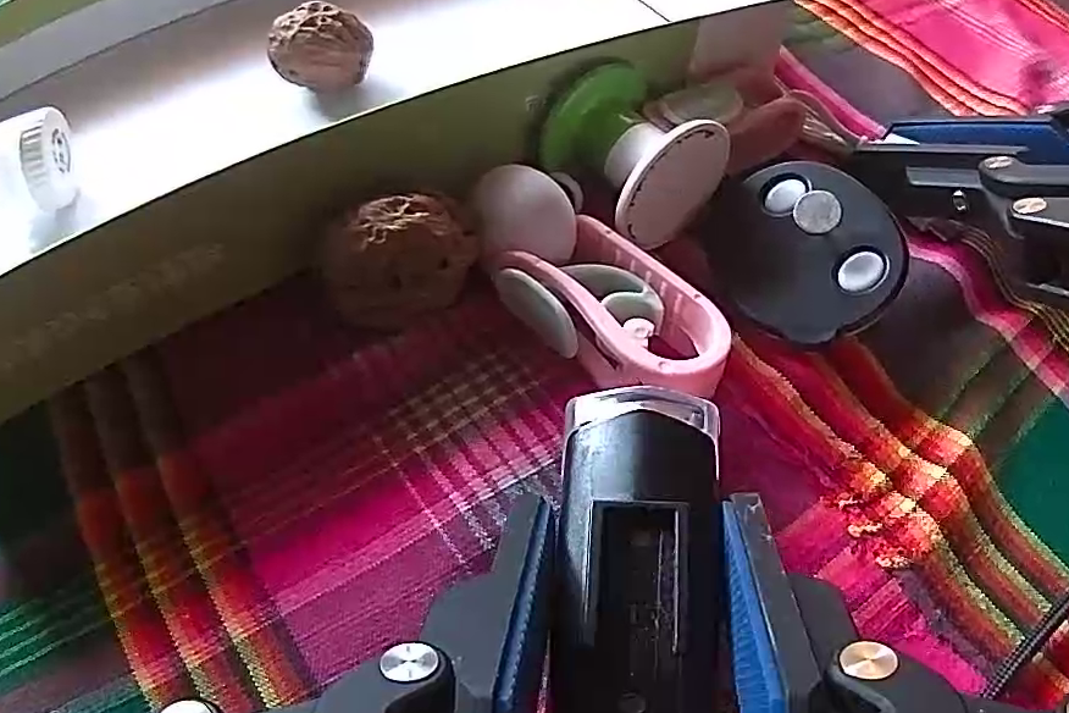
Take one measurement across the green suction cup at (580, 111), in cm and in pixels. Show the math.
True span ≈ 1.7 cm
Edges: (556, 96), (618, 137)
Span in pixels = sqrt((618 - 556)^2 + (137 - 96)^2) = 74 px
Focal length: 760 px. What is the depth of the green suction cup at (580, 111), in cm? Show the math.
Distance = focal length * true span / span in pixels = 760 * 1.7 / 74 = 17.5 cm
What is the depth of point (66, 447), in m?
0.122
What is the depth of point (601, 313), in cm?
14.0
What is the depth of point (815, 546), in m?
0.132
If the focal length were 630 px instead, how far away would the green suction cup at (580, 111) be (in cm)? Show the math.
Distance = focal length * true span / span in pixels = 630 * 1.7 / 74 = 14.5 cm
